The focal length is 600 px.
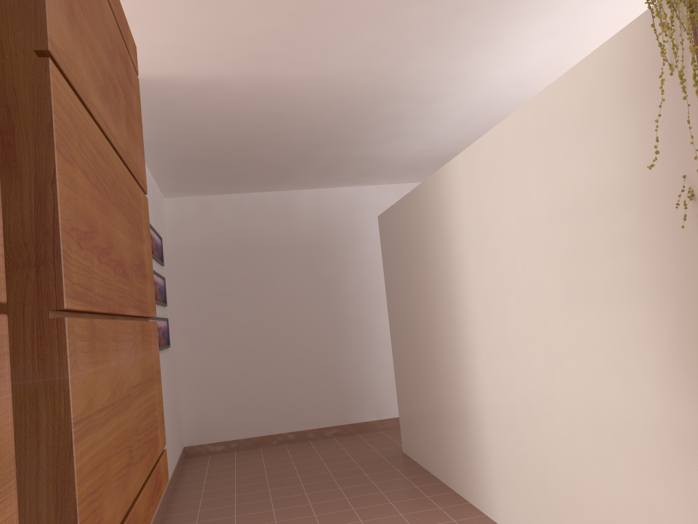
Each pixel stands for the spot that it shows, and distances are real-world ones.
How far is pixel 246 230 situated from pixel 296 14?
3.60m

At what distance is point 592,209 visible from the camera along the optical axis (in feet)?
7.08

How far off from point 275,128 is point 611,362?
278 centimetres

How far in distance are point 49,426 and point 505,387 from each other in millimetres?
2553

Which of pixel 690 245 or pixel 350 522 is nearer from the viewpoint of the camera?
pixel 690 245

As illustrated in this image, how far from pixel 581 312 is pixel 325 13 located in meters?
1.64

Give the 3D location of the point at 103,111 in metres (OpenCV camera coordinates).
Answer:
(-0.46, -0.28, 1.13)

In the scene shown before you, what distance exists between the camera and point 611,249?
6.79ft

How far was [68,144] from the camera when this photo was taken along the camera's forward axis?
0.85 m

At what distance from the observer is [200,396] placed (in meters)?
5.80

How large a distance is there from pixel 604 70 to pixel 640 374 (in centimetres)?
101

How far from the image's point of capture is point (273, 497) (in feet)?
13.6

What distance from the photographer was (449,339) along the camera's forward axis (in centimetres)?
372

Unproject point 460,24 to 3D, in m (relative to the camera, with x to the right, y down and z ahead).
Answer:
(0.53, -1.13, 2.87)

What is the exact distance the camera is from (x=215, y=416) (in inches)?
229

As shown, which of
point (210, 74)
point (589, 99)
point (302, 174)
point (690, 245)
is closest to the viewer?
point (690, 245)

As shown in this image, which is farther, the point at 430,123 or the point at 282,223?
the point at 282,223

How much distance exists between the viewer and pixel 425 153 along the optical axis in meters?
5.22

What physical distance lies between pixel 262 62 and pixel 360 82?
64 centimetres

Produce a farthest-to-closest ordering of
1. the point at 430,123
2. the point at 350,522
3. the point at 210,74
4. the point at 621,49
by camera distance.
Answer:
1. the point at 430,123
2. the point at 350,522
3. the point at 210,74
4. the point at 621,49

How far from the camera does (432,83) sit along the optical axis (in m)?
3.60

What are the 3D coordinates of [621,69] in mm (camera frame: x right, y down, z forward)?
(875, -615, 1937)

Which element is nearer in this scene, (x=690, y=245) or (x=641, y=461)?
(x=690, y=245)
